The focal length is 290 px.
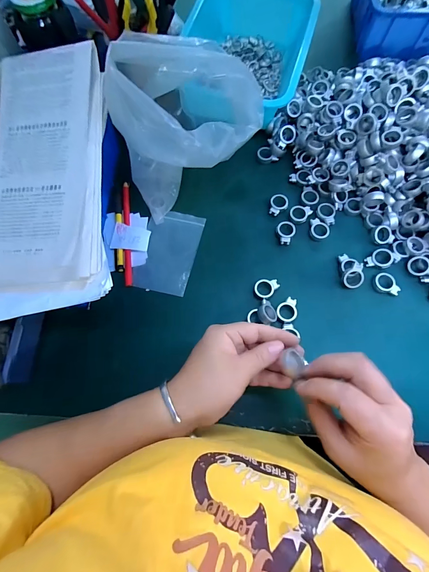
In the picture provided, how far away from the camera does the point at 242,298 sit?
380 millimetres

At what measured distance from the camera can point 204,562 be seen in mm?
136

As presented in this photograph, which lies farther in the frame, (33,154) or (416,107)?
(416,107)

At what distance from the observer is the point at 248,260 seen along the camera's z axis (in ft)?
1.303

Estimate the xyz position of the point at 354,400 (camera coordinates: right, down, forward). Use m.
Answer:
(0.103, 0.084, 0.209)

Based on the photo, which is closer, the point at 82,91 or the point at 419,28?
the point at 82,91

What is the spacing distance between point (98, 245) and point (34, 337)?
16.2cm

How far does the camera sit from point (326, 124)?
16.97 inches

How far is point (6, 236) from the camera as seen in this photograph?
0.997 feet

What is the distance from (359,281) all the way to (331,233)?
80 mm

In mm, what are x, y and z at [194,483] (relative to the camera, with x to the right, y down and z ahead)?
(-12, 120, 175)

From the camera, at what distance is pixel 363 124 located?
0.411 m

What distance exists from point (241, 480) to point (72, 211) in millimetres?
289

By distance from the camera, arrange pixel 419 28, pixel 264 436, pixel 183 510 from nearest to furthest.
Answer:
pixel 183 510
pixel 264 436
pixel 419 28

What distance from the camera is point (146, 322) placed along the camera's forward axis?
37.6 centimetres

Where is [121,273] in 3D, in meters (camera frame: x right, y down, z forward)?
(-0.128, -0.017, 0.396)

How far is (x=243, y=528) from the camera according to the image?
16.4 cm

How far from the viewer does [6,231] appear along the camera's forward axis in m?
0.305

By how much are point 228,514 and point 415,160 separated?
18.53 inches

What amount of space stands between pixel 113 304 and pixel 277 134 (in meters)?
0.355

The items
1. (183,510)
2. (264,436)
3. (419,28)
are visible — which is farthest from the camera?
(419,28)

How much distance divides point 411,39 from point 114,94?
51.6cm

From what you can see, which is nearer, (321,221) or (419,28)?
(321,221)
